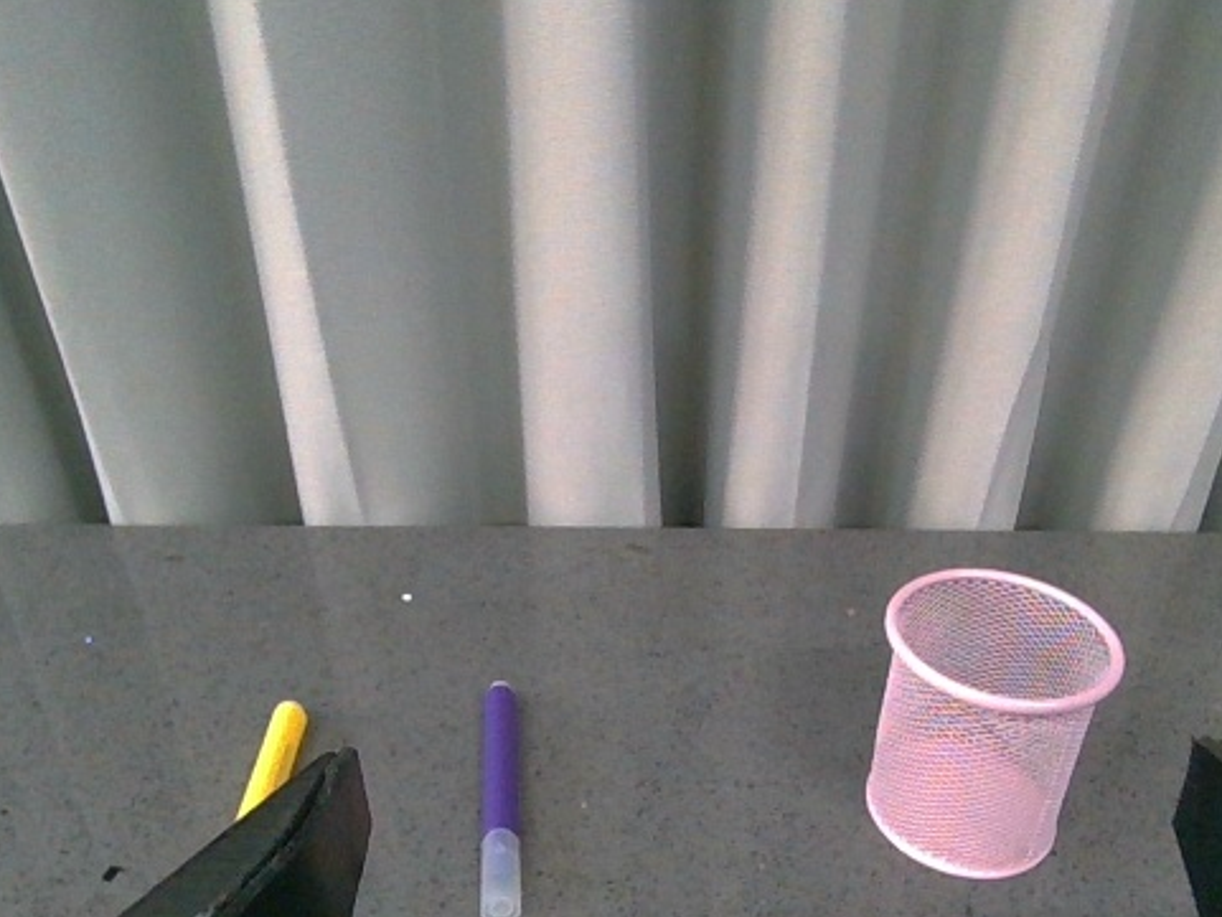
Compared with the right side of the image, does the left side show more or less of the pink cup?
less

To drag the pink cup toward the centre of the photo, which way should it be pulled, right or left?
left

